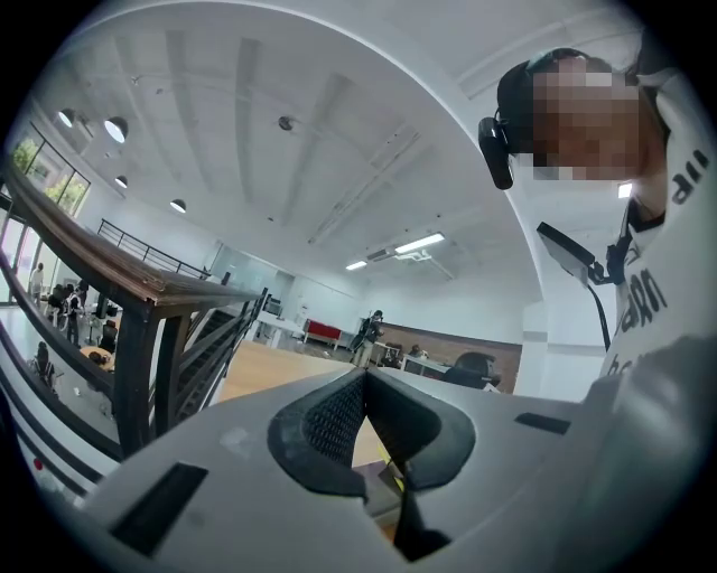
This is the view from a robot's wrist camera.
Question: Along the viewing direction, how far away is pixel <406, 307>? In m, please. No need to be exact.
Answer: Looks like 5.0 m.

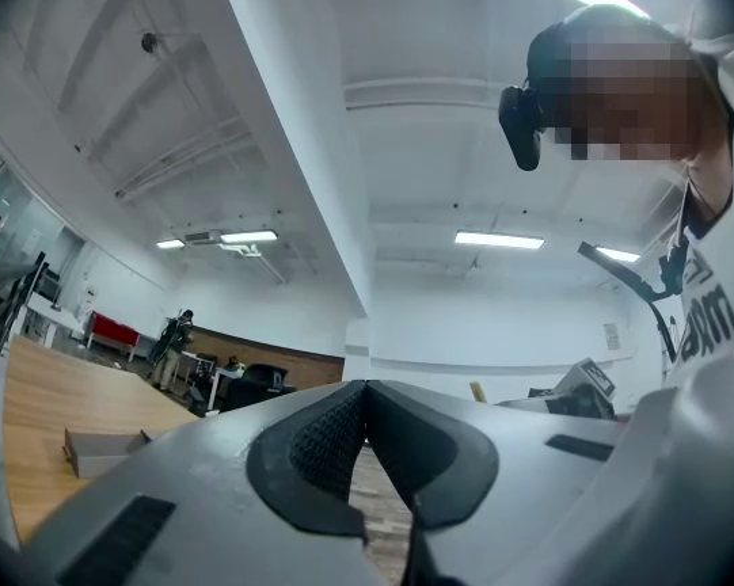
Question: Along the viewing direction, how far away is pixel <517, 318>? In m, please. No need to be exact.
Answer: Looks like 3.4 m.

